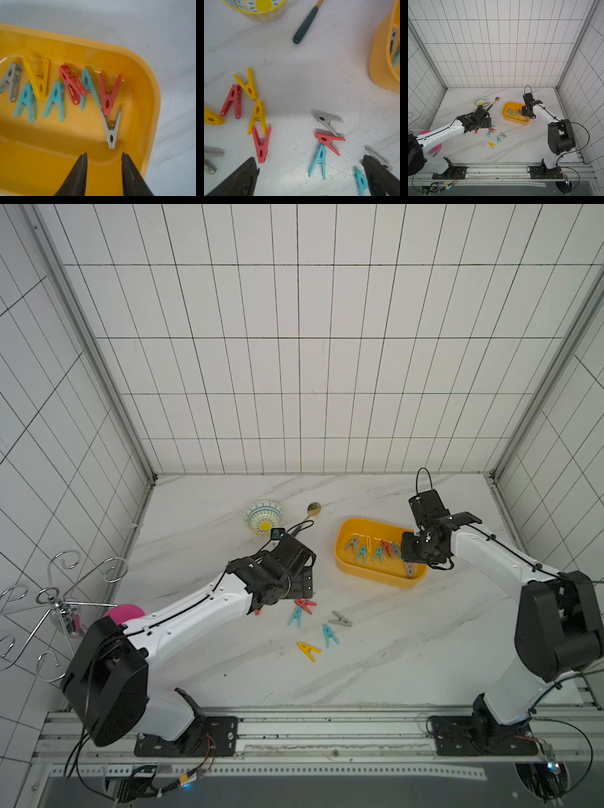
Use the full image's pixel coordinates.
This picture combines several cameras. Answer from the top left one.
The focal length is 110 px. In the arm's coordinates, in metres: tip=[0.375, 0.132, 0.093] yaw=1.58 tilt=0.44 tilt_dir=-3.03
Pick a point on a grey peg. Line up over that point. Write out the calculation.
Grey peg: pixel (110, 132)
Going straight down, the gripper lands at: (108, 133)
Gap right in the picture ~ 0.004 m
Gap up in the picture ~ 0.001 m
Picture right, in the arm's axes = (cos(yaw), sin(yaw)) = (cos(1.58), sin(1.58)) = (-0.009, 1.000)
Picture up, in the arm's axes = (-sin(yaw), cos(yaw)) = (-1.000, -0.009)
Move = gap right * picture right + gap up * picture up = 0.004 * (-0.009, 1.000) + 0.001 * (-1.000, -0.009) = (-0.001, 0.004) m
New position = tip + move = (0.375, 0.132) + (-0.001, 0.004) = (0.374, 0.136) m
Length of the move = sqrt((-0.001)**2 + 0.004**2) = 0.004 m
Lined up already (within 0.02 m)? 0.004 < 0.02, so yes
